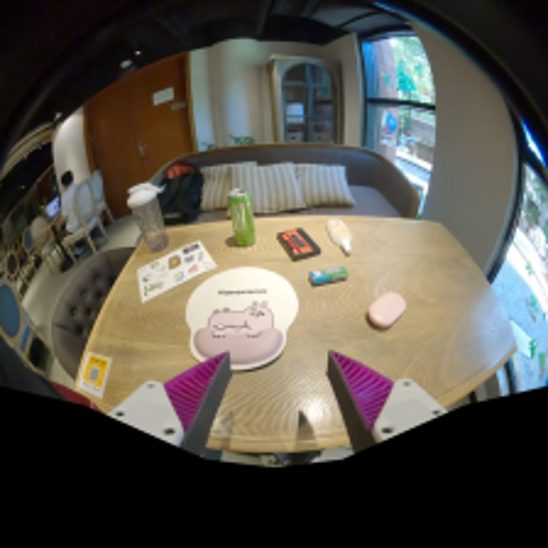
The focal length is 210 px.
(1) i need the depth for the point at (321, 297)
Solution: 0.432 metres.
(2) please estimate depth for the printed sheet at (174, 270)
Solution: 0.521 metres.
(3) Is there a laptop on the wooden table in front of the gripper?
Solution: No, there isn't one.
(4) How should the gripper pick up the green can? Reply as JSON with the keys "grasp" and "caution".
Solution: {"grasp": "close the jaws around the sides of the can, near the middle", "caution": "grip gently and keep it upright, as it may dent or spill"}
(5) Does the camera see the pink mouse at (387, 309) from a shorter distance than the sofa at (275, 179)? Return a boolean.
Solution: True
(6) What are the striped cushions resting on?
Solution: The striped cushions are on the sofa behind the table.
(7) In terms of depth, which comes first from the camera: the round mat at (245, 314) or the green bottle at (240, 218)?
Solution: The round mat.
